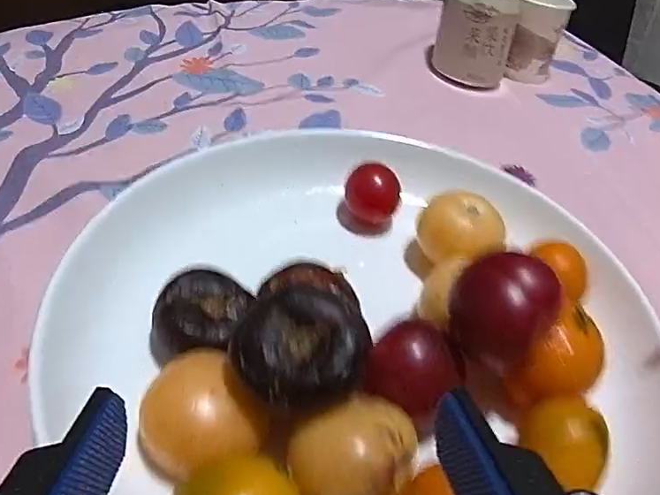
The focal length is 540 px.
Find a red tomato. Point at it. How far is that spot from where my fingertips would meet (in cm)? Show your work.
Where the fingertips would meet: pixel (277, 402), depth ≈ 13.1 cm
Red tomato: pixel (373, 191), depth ≈ 25.9 cm
Forward = object depth − fingertip depth = 25.9 − 13.1 = 12.8 cm
Right of the fingertips ≈ 4.6 cm
Down from the fingertips ≈ -6.8 cm
Total distance = √(forward² + right² + down²) = √(12.8² + 4.6² + (-6.8)²) = 15.2 cm
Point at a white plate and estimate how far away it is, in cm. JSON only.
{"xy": [250, 207], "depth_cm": 26.8}
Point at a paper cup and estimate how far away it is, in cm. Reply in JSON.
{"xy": [544, 11], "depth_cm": 39.5}
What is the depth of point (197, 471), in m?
0.144
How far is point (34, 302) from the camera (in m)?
0.232
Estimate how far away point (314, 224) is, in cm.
27.2
